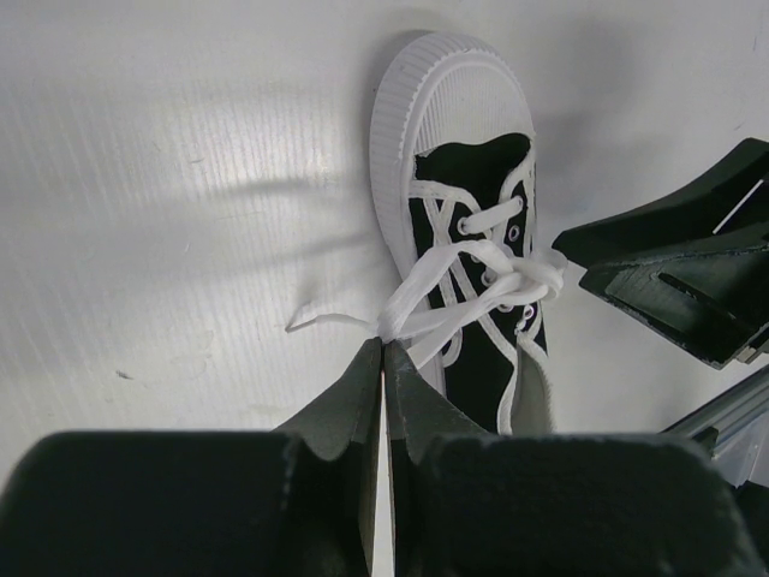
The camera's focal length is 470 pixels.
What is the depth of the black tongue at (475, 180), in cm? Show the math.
Real size ≈ 3.0 cm
Edges: (470, 145), (480, 204)
Size in the image = √((480 − 470)² + (204 − 145)²) = 60 px
Depth = focal length × real size / size in the image = 470 × 3.0 / 60 = 23.5 cm
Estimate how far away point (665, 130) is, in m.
0.374
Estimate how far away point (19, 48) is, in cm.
16.4
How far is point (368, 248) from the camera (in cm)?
26.4
